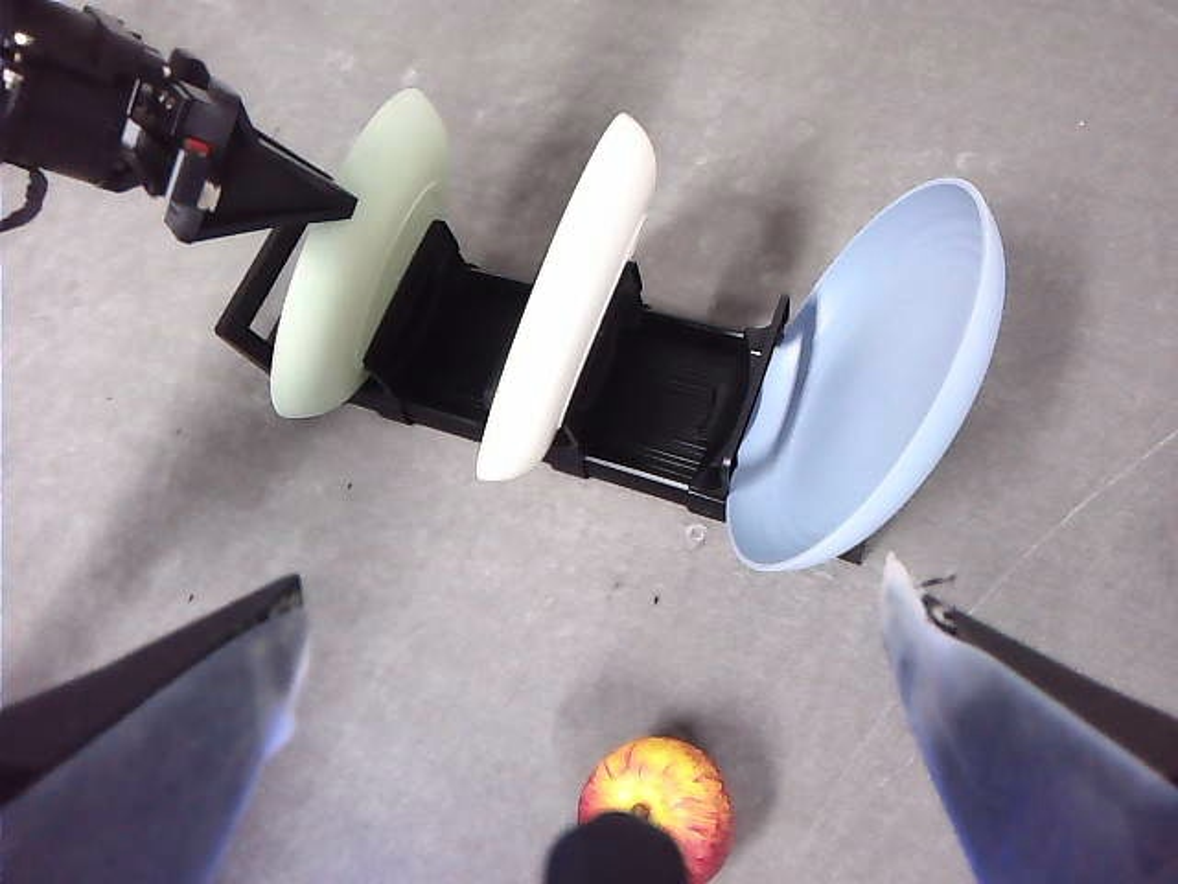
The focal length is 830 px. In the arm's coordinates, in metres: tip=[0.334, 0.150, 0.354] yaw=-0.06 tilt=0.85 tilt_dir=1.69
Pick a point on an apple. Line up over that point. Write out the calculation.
Apple: at (654, 794)
Going straight down, the gripper lands at: (718, 773)
Gap right in the picture ≈ 0.010 m (as if seen from straight overhead; perspective puts the point's pixel left of the landing spot)
Gap up in the picture ≈ -0.029 m
Picture right, in the arm's axes = (cos(yaw), sin(yaw)) = (cos(-0.06), sin(-0.06)) = (0.998, -0.060)
Picture up, in the arm's axes = (-sin(yaw), cos(yaw)) = (0.060, 0.998)
Move = gap right * picture right + gap up * picture up = 0.010 * (0.998, -0.060) + (-0.029) * (0.060, 0.998) = (0.008, -0.030) m
New position = tip + move = (0.334, 0.150) + (0.008, -0.030) = (0.342, 0.120) m
Distance to move = sqrt(0.008^2 + (-0.030)^2) = 0.031 m
Lined up to begin with (within 0.02 m)? 0.031 >= 0.02, so no
